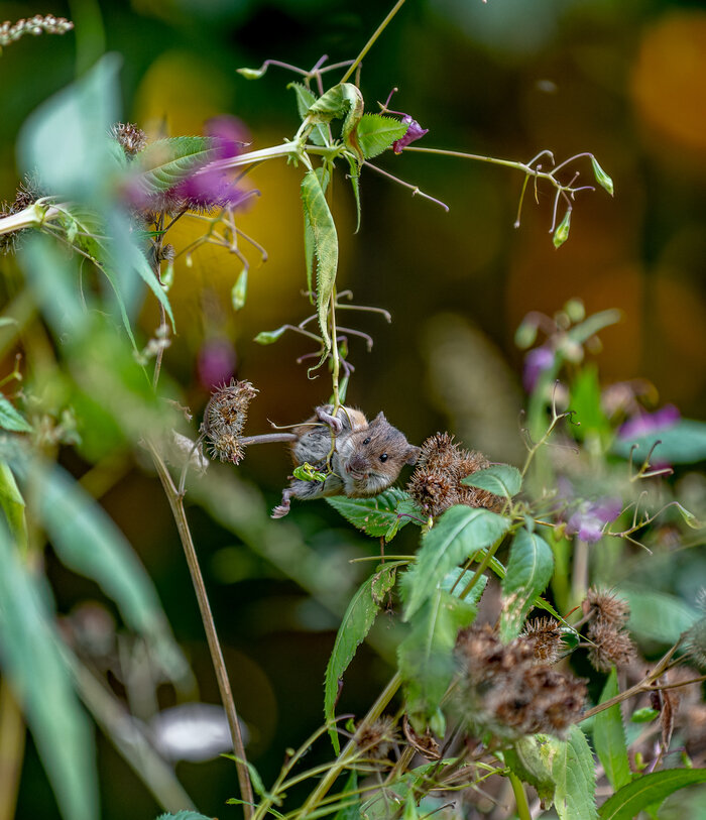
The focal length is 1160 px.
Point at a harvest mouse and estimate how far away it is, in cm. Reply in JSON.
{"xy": [349, 455], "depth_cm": 54.2}
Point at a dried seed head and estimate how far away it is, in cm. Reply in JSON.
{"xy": [227, 420], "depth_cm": 47.8}
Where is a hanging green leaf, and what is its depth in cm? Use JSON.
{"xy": [320, 247], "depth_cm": 43.9}
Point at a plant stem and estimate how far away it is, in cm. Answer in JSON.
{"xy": [207, 626], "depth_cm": 48.1}
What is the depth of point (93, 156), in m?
0.37
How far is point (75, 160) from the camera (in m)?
0.39
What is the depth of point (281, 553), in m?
0.65
